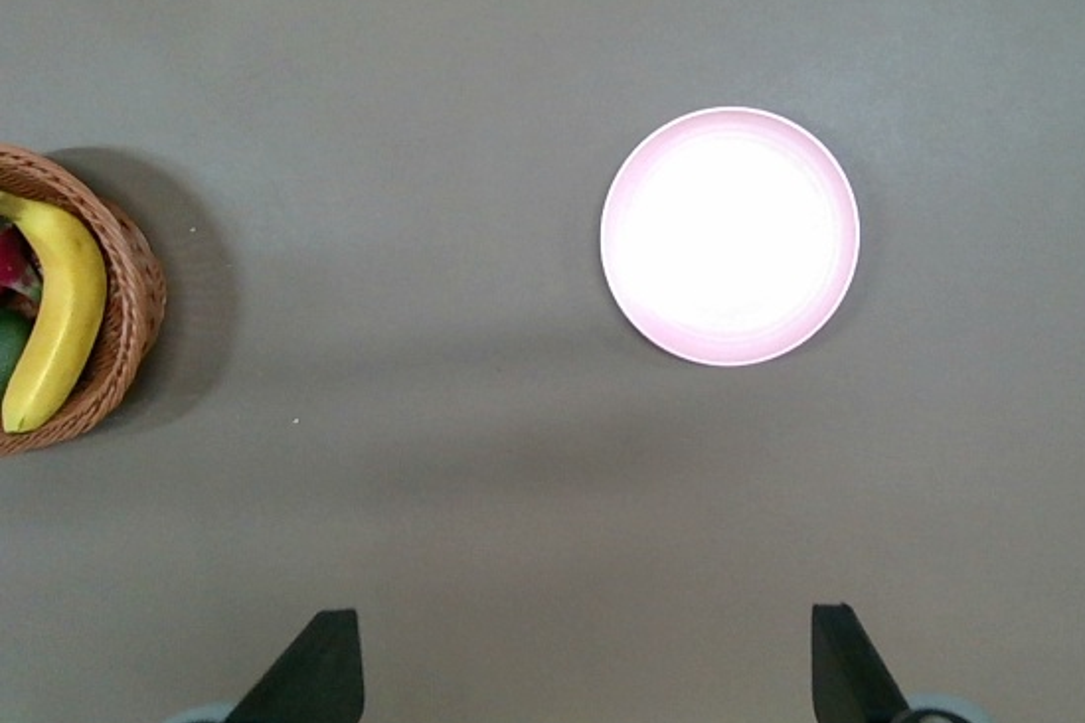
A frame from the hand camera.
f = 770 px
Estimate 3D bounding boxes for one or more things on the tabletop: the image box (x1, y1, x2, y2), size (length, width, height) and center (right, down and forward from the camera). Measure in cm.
1. pink white plate: [601, 107, 860, 365], [19.2, 18.9, 1.9], [14.4, -9.5, 58.0] cm

